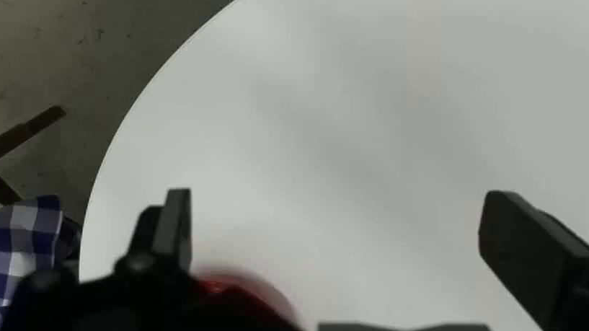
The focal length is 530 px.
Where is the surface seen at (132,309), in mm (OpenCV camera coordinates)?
(-34, 30, 109)

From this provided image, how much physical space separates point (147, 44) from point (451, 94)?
43.13 inches

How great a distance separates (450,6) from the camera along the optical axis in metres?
0.46

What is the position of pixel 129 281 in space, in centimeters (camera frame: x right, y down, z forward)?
(-3.5, 2.4, 10.9)

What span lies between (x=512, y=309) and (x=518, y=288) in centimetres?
44.2

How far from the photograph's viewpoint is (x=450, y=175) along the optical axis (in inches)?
20.01

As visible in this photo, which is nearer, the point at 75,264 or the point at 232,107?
the point at 232,107

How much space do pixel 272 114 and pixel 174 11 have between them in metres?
0.96

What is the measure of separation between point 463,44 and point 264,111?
185 mm

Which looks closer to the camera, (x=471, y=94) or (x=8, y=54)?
(x=471, y=94)

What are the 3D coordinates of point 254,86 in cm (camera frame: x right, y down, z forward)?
(-3.8, -7.6, 50.4)

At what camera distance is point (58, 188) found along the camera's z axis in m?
1.61

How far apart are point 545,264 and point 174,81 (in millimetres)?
432

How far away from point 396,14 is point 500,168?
0.17 m

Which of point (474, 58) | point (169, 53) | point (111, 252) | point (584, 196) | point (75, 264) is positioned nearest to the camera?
point (474, 58)

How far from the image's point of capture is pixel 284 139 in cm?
51.9

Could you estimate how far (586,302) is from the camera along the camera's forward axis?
10.4 cm

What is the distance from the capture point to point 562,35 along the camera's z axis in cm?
45.3

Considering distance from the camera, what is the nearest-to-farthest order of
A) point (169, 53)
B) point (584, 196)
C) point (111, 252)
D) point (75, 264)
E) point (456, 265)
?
point (584, 196) < point (456, 265) < point (111, 252) < point (75, 264) < point (169, 53)

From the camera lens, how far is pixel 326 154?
20.39 inches

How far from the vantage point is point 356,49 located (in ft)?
1.57

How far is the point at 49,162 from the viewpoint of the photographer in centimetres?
158.1

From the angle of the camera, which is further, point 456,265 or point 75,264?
point 75,264
